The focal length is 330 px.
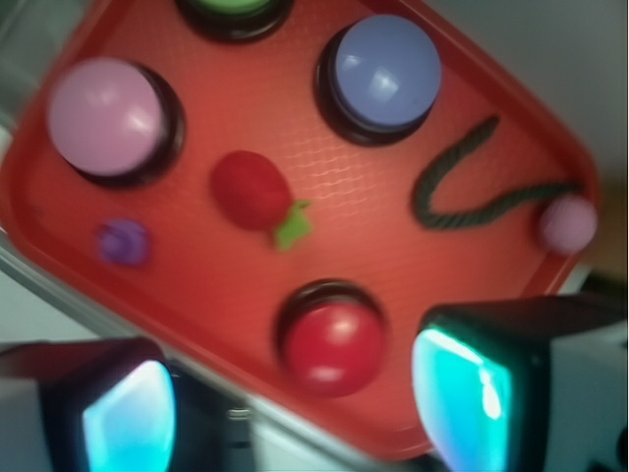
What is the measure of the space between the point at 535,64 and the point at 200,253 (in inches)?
11.70

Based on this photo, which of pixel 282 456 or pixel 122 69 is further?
pixel 282 456

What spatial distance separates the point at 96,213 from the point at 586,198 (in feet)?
1.25

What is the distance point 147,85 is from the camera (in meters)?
0.19

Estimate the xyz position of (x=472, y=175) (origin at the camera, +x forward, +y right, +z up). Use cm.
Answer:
(25.1, 13.7, 5.1)

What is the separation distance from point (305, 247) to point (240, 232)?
4.9 cm

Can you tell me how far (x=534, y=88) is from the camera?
239mm

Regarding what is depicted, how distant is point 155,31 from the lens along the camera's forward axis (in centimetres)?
21.7

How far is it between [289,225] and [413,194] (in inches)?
4.14

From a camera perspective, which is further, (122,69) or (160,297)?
(160,297)

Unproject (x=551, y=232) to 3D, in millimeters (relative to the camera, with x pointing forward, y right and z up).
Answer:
(242, 198, 6)

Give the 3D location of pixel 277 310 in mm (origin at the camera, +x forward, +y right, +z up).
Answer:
(248, -16, -53)

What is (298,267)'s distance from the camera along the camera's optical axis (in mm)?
246

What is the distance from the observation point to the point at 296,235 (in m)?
0.21

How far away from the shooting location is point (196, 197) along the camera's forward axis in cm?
23.3

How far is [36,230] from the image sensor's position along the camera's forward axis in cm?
22.1

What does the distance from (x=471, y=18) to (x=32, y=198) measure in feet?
1.14

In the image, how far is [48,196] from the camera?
0.22 m

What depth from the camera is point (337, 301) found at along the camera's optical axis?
22.6 cm

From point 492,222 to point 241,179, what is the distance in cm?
20.5
